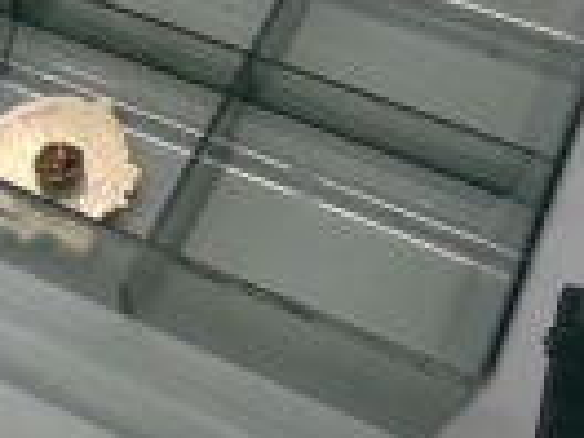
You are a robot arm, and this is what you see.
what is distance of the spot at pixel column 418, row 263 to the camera Roughly 21.4 cm.
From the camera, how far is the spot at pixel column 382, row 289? That's 21.1 cm.
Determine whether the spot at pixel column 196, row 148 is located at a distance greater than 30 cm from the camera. No.
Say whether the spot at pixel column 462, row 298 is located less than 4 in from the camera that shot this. No.
